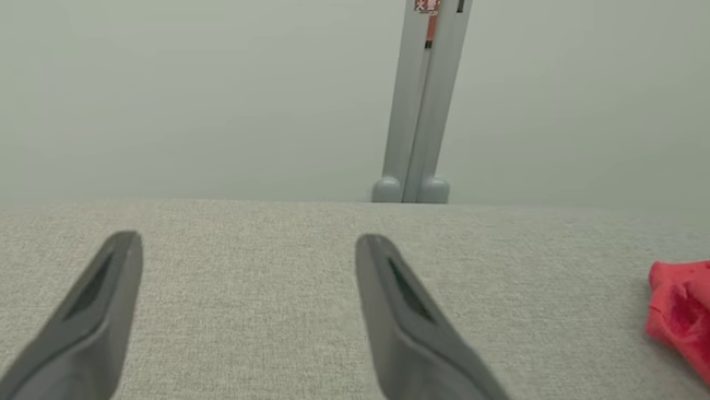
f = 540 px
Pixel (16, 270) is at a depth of 12.4 inches.
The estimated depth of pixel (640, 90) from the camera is 31.3 inches.
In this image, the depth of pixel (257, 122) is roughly 28.5 inches.
